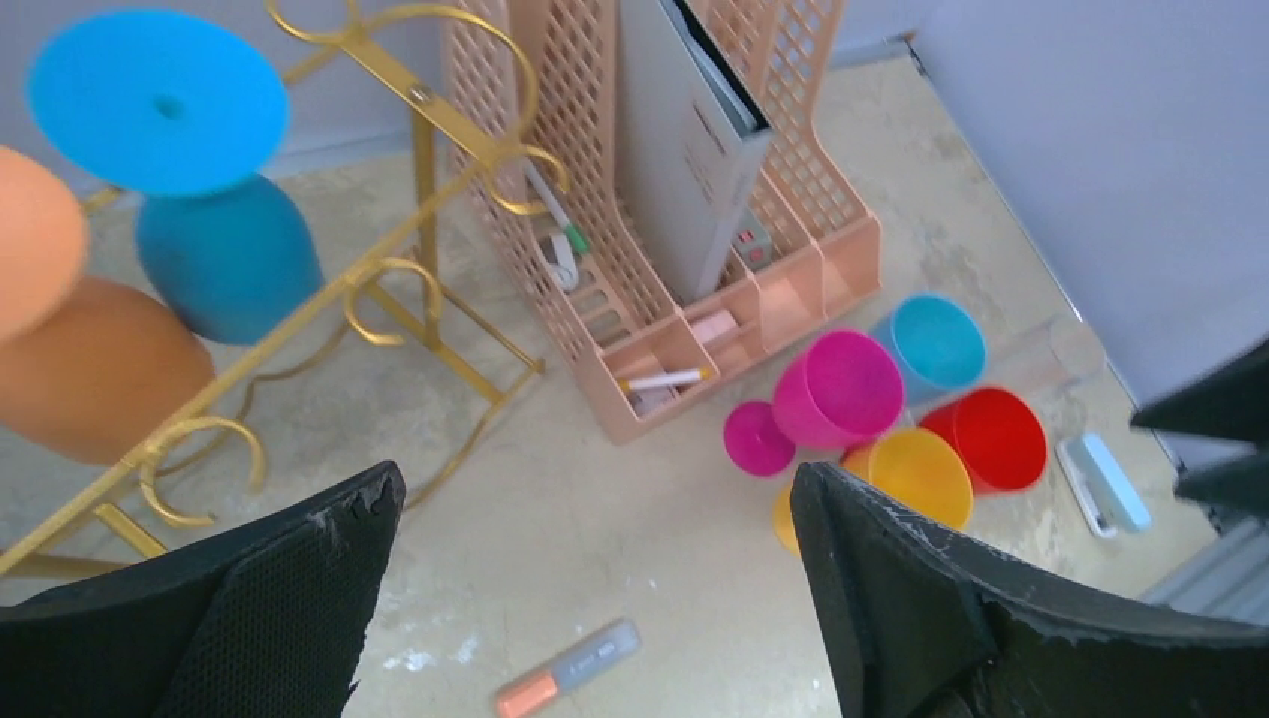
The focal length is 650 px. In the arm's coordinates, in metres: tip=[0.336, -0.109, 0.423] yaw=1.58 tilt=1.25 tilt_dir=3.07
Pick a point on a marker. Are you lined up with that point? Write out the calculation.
Marker: pixel (675, 377)
Going straight down, the gripper lands at: (510, 593)
Error right in the picture ≈ 0.120 m
Error up in the picture ≈ 0.172 m
Picture right, in the arm's axes = (cos(yaw), sin(yaw)) = (cos(1.58), sin(1.58)) = (-0.009, 1.000)
Picture up, in the arm's axes = (-sin(yaw), cos(yaw)) = (-1.000, -0.009)
Move = error right * picture right + error up * picture up = 0.120 * (-0.009, 1.000) + 0.172 * (-1.000, -0.009) = (-0.173, 0.118) m
Goal = tip + move = (0.336, -0.109) + (-0.173, 0.118) = (0.163, 0.009) m
Length of the move = sqrt((-0.173)^2 + 0.118^2) = 0.209 m
Lined up (within 0.02 m)? 0.209 >= 0.02, so no
